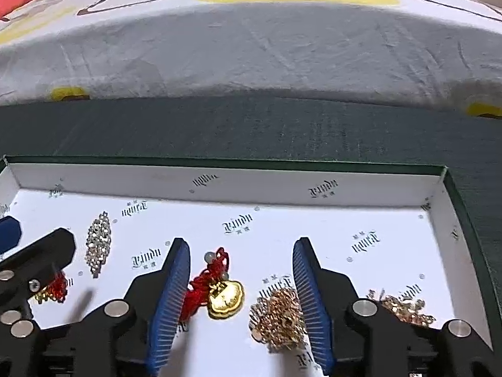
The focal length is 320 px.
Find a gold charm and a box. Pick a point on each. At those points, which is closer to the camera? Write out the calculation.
Gold charm: at (225, 301), depth ≈ 15.3 cm
Box: at (394, 227), depth ≈ 18.0 cm
Comparison: 15.3 < 18.0
Answer: gold charm
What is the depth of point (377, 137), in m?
0.278
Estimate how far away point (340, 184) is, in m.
0.186
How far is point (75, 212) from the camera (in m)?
0.210
